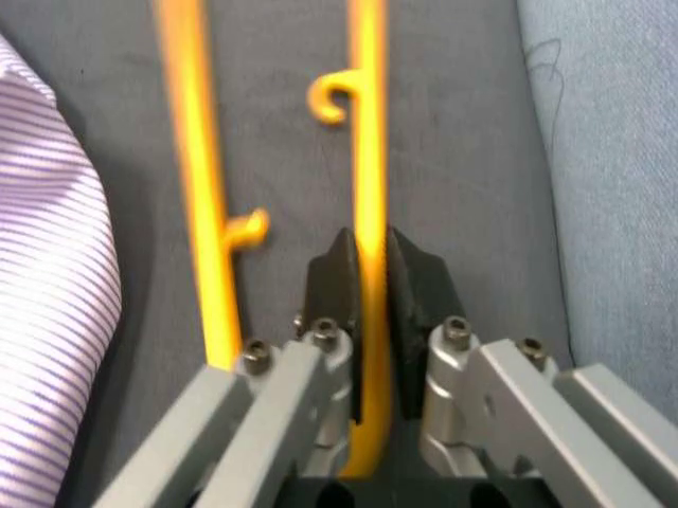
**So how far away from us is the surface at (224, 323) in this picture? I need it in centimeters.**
~13.9 centimeters.

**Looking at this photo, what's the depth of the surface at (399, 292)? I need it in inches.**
~4.3 inches.

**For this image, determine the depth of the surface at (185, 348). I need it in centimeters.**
~14.9 centimeters.

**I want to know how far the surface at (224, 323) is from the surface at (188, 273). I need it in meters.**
~0.031 meters.

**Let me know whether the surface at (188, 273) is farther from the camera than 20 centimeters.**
No.

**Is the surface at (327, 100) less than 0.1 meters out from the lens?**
No.

